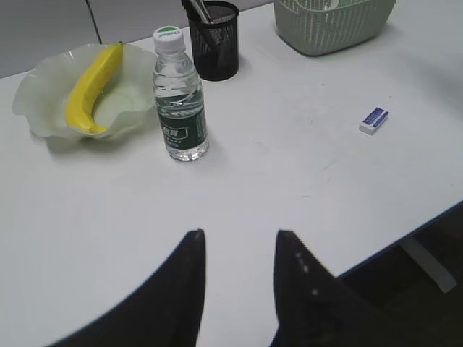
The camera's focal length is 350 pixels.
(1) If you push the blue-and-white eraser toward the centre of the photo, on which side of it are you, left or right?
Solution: right
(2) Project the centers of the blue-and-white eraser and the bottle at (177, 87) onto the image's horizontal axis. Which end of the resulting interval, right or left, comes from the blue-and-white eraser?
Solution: right
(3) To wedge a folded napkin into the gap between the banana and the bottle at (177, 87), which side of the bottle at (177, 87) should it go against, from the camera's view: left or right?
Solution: left
